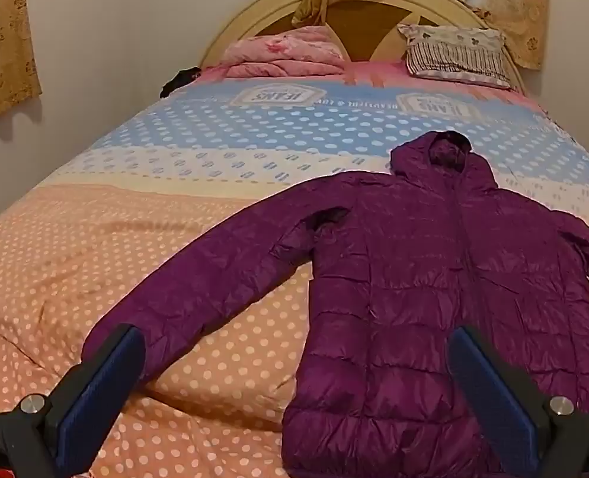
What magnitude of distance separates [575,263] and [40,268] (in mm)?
840

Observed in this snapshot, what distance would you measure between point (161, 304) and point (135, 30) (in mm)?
2258

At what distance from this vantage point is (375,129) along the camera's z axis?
939 millimetres

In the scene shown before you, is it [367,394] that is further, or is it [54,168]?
[54,168]

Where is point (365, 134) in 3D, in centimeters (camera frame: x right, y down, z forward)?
(18.5, -27.0, 90.7)

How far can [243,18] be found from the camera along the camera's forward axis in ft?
5.962

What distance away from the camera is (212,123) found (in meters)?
1.018

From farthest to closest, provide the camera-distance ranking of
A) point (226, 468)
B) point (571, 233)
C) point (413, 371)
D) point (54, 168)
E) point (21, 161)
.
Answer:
point (54, 168)
point (21, 161)
point (571, 233)
point (413, 371)
point (226, 468)

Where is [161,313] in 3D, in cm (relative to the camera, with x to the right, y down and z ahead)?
(-16.1, 9.1, 41.7)

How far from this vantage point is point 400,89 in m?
1.344

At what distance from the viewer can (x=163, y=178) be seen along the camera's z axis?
2.415 ft

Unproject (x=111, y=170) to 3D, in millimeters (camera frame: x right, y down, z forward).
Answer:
(-434, -158, 780)

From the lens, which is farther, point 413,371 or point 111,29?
point 111,29

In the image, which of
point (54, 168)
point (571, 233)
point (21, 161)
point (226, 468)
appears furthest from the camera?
point (54, 168)

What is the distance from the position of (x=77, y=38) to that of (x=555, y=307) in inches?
86.83

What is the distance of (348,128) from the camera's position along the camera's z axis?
947 millimetres

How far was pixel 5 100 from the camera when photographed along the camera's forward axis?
3.729ft

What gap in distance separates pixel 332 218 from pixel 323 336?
0.227m

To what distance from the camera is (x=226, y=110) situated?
1.122m

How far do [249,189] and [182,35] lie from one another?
72.34 inches

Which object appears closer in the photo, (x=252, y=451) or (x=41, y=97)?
(x=252, y=451)

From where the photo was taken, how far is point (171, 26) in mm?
1936

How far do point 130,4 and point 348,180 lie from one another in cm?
213.1
